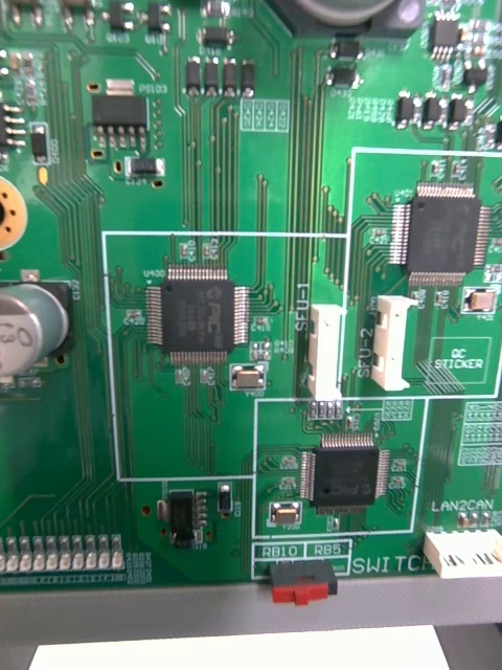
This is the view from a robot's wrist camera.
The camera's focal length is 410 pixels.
[INFO] distance from camera to point (287, 599): 6 cm
[INFO] camera depth of point (283, 454): 6 cm
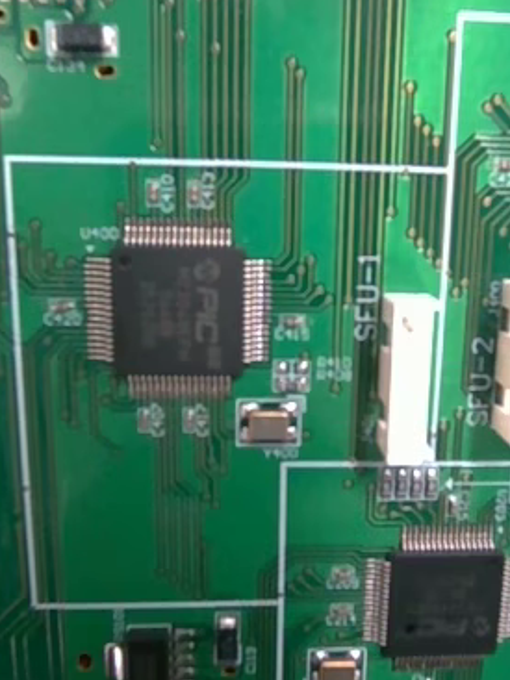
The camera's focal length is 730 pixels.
[INFO] distance from camera to point (249, 586): 6 cm
[INFO] camera depth of point (173, 629): 6 cm
